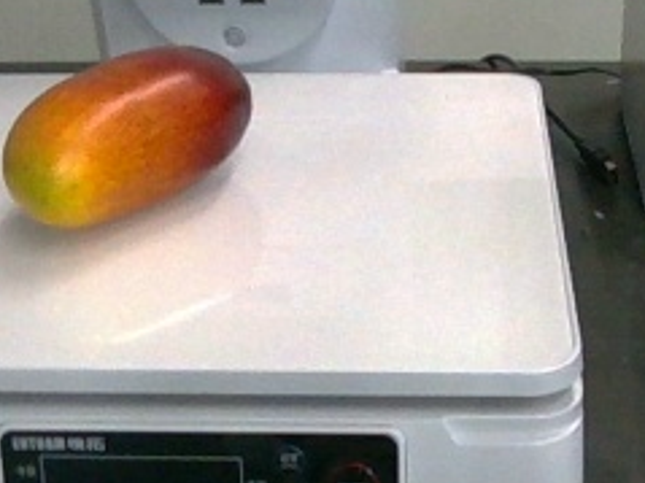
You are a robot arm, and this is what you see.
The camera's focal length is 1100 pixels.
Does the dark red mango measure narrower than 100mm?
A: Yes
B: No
A
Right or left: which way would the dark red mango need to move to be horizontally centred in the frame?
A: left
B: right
B
